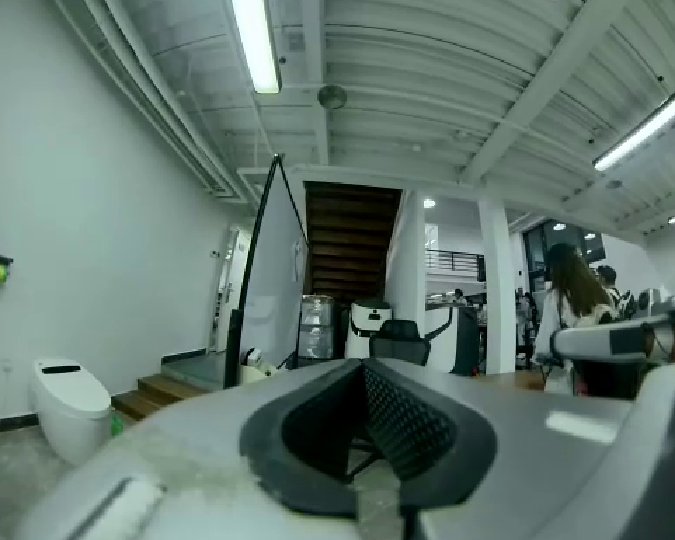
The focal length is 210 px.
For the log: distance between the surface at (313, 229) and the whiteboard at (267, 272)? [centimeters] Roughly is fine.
Around 231 cm.
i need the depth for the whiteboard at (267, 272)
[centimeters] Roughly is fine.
Looks like 78 cm.
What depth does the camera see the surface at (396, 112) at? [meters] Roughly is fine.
Depth: 1.49 m.
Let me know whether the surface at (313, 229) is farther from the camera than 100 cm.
yes
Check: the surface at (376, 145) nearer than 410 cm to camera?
yes
